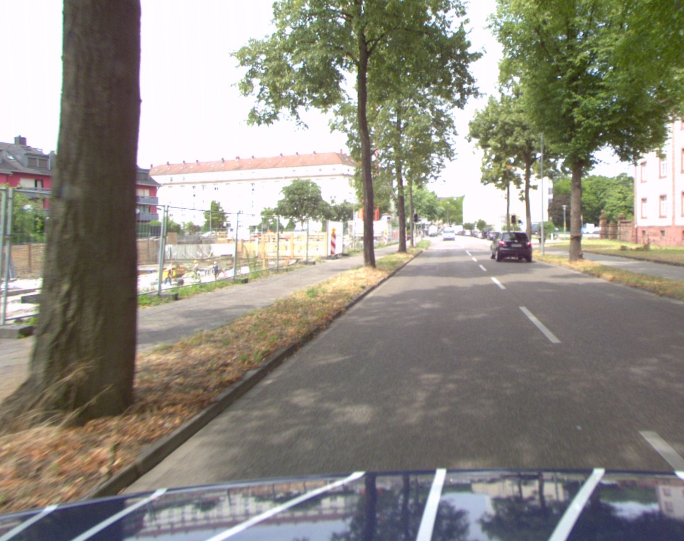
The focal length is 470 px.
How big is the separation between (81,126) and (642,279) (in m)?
14.5

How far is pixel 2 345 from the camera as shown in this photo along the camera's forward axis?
24.0 ft

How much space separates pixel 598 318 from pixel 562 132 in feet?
47.3

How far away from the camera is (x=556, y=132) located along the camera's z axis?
1947 centimetres

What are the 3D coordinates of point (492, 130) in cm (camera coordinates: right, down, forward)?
(1063, -982, 3085)

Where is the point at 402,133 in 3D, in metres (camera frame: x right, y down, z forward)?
(3.81, -8.28, 27.66)

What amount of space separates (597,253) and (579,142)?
10396 mm

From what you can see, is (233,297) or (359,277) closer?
(233,297)

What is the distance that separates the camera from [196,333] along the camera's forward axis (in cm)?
815

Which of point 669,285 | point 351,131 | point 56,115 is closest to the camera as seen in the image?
point 56,115

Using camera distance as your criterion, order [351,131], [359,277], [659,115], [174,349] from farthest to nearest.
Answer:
[351,131]
[659,115]
[359,277]
[174,349]

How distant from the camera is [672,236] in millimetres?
32242

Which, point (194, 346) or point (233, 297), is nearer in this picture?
point (194, 346)

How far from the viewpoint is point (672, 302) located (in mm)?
9085

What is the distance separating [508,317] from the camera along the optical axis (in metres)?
8.54

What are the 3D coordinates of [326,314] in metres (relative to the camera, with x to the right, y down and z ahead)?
(-0.21, 0.82, 9.23)

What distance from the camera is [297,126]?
1648 centimetres

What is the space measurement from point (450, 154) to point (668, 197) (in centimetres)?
1983

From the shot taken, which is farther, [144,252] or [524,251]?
[144,252]

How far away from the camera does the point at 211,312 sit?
32.9 ft

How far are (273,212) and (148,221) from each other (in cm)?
2132

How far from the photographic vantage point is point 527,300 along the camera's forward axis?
10.3 m

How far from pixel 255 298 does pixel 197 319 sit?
2615 mm
